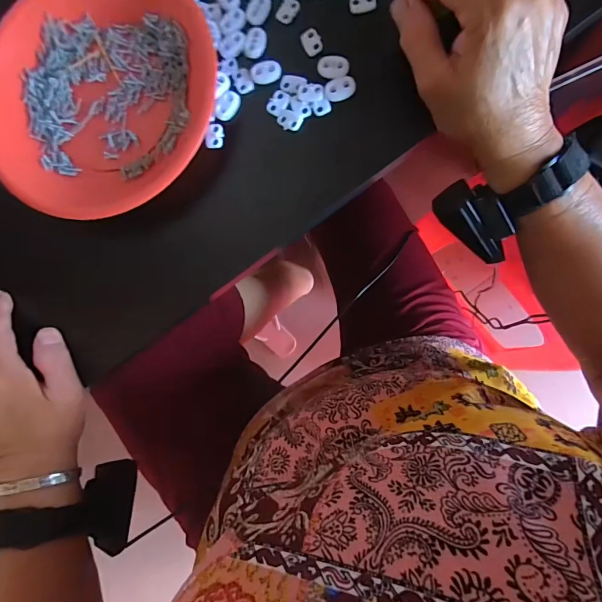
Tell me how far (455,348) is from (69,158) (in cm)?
41.6

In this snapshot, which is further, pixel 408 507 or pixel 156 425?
pixel 156 425

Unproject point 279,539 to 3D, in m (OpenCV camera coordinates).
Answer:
(-0.011, 0.121, 0.197)

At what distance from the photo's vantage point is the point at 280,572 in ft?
0.60

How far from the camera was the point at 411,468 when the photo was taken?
0.20 meters

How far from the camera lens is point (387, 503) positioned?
0.618ft

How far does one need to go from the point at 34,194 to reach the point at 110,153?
0.07 metres

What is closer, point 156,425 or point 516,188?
point 516,188

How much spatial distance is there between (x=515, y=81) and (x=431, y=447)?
21.8 centimetres

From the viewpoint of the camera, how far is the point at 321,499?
0.21m

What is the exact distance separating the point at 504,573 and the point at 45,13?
46.8 cm

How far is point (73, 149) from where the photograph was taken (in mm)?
318

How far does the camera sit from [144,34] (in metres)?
0.31

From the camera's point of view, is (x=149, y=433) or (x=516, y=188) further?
(x=149, y=433)

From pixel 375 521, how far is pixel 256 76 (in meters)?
0.30

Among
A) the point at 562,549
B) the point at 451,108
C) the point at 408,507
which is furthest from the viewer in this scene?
the point at 451,108

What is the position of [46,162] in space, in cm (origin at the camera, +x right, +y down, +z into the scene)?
(-20.7, -11.3, 31.6)

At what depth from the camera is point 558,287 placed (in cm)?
29.7

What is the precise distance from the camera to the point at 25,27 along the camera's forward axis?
0.31m

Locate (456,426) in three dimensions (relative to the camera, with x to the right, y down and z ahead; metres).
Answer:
(0.083, 0.066, 0.206)

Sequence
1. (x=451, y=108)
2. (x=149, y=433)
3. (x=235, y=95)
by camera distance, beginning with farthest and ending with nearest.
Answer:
(x=149, y=433)
(x=235, y=95)
(x=451, y=108)

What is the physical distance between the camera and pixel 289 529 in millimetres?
200
